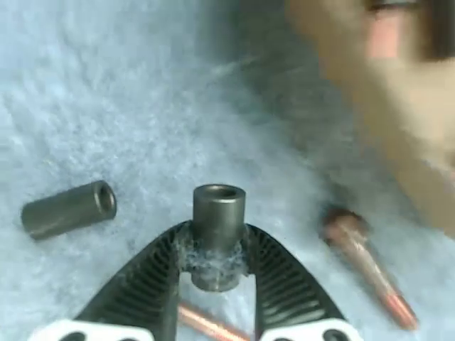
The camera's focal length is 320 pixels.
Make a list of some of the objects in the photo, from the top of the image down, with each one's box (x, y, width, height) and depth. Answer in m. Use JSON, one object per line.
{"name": "cardboard box", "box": [288, 0, 167, 237], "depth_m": 0.096}
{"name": "copper bolt", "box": [323, 210, 96, 120], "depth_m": 0.142}
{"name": "copper bolt", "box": [178, 302, 72, 39], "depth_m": 0.155}

